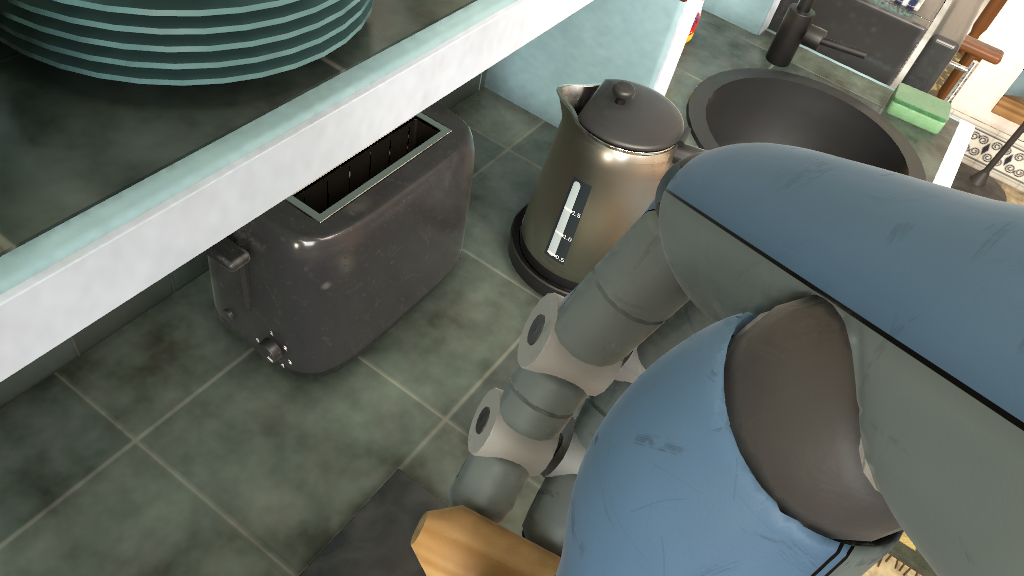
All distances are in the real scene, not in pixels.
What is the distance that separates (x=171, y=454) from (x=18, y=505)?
12.0cm

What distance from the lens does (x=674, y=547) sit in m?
0.120

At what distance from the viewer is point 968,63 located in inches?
76.37

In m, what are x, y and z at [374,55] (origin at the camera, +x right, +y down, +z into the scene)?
(-0.084, -0.142, 0.455)

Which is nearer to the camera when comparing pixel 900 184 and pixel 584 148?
pixel 900 184

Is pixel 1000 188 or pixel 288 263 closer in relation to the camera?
pixel 288 263

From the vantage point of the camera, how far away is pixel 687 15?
2.996 feet

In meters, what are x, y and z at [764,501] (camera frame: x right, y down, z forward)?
(0.037, 0.032, 0.110)

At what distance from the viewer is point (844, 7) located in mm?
1364

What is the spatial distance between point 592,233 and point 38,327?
1.868 feet

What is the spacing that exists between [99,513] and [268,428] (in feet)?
0.496

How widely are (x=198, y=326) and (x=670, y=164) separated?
1.687ft

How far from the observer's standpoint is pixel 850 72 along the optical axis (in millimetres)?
1371

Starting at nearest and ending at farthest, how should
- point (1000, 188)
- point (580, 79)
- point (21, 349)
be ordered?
point (21, 349) → point (580, 79) → point (1000, 188)

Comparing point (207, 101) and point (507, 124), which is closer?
point (207, 101)

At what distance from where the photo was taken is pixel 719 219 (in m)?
0.154

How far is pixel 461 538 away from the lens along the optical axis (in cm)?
24.3

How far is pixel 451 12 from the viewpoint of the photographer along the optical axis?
50.2cm

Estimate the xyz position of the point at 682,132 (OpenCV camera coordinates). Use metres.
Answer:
(0.175, -0.159, 0.762)

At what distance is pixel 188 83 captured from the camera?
375mm

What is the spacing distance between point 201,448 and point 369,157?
12.22 inches

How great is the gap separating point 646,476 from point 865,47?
1489 mm

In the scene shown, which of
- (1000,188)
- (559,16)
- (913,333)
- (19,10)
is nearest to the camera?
(913,333)
